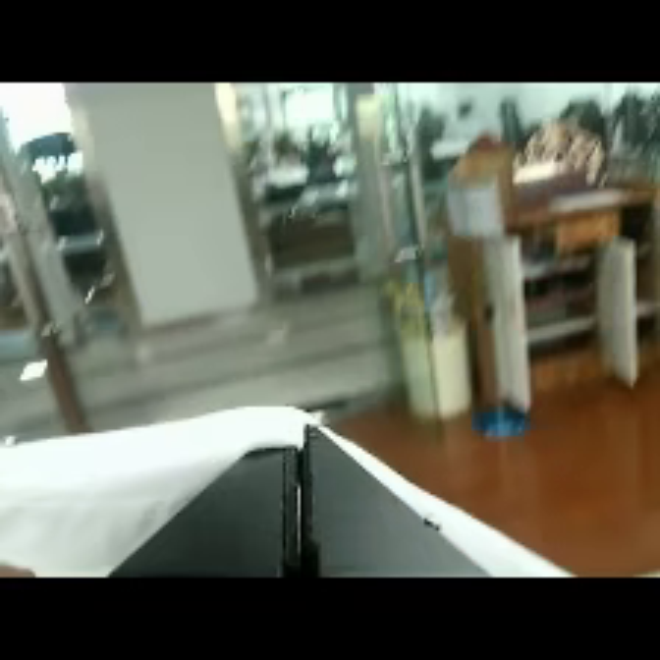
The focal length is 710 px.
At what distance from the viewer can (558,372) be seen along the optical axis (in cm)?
243.4

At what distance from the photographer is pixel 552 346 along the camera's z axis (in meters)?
2.467

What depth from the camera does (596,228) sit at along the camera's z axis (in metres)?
2.295

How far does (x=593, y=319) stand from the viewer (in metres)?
2.473

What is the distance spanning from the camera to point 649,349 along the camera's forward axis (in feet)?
8.267

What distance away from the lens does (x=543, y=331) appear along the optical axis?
2414 millimetres

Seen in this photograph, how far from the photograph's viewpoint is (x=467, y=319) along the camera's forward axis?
7.462 ft

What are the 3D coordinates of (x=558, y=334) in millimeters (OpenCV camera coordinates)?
(866, -24, 2445)

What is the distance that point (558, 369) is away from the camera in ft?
7.976

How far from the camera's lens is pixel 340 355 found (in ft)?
8.203
